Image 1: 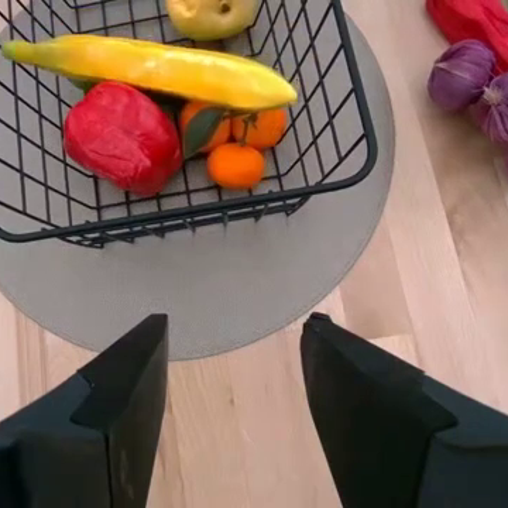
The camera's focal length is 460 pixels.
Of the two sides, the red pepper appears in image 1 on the left.
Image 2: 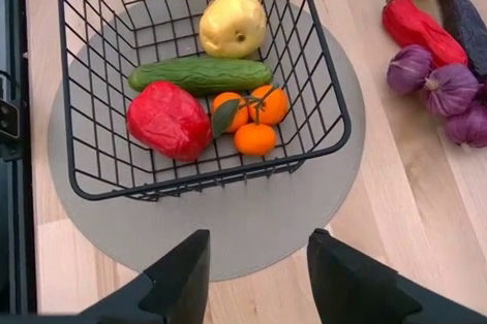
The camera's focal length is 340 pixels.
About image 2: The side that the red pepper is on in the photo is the left.
